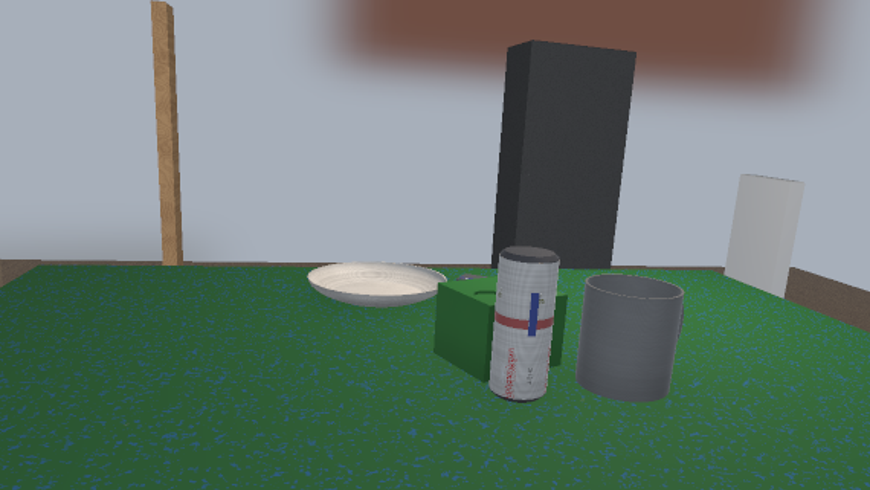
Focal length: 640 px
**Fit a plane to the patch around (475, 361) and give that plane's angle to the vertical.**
0°

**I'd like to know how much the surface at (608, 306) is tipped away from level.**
90°

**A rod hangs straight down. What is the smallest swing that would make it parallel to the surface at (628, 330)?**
0°

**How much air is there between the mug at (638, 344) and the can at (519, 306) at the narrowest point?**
4.1 centimeters

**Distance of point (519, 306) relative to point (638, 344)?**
11.9 centimeters

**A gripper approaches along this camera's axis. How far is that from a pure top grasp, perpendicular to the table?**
79°

